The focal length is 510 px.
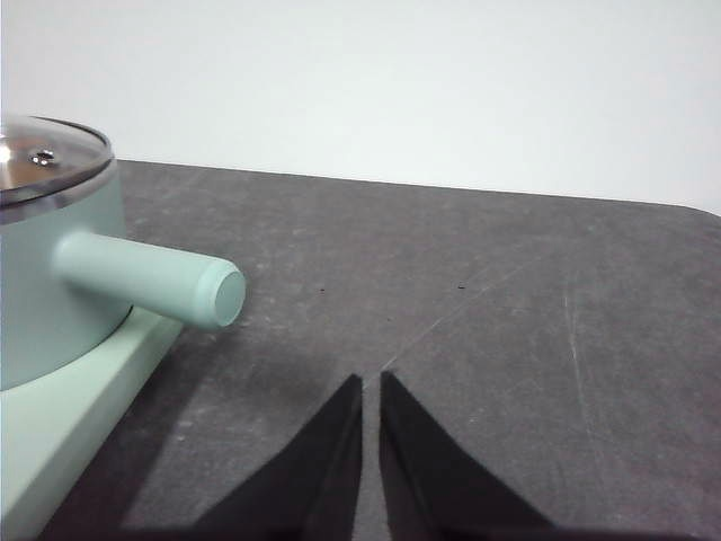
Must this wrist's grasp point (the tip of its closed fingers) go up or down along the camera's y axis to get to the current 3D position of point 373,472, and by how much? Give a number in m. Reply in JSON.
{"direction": "down", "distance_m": 0.082}

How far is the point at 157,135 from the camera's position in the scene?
723mm

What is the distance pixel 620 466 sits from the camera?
0.293m

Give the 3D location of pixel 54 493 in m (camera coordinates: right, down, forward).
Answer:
(-0.131, 0.093, 0.211)

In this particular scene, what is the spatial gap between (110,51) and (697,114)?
0.772 metres

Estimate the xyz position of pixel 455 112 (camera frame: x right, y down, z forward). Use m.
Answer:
(0.115, -0.209, 0.680)

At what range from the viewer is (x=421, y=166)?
0.717 meters

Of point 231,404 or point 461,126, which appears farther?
point 461,126

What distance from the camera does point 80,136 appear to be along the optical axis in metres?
0.288

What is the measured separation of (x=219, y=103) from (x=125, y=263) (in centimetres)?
53.1

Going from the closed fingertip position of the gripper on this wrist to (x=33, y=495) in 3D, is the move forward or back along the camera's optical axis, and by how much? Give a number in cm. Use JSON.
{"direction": "forward", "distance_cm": 7.2}

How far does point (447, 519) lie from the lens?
0.067 m

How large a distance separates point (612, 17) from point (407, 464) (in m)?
0.693

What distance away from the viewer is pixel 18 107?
2.358 feet

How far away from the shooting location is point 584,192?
2.353ft

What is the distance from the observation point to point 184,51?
0.669m

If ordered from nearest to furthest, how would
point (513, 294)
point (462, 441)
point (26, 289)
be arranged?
point (26, 289), point (462, 441), point (513, 294)

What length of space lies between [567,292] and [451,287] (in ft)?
0.358

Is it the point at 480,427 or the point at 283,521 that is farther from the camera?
the point at 480,427

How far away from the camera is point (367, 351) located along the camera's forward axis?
0.374m

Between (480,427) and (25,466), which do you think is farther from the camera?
(480,427)

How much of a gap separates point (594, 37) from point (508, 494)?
68.7 cm

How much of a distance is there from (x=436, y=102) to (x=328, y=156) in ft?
0.543

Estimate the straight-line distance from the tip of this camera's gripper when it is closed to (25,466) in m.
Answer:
0.163

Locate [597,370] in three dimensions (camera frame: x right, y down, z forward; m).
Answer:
(0.166, 0.074, 0.372)

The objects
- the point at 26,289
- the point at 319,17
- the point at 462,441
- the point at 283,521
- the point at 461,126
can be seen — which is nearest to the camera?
the point at 283,521

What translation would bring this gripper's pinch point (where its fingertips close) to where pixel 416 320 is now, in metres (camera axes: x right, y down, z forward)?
(0.037, 0.013, 0.291)
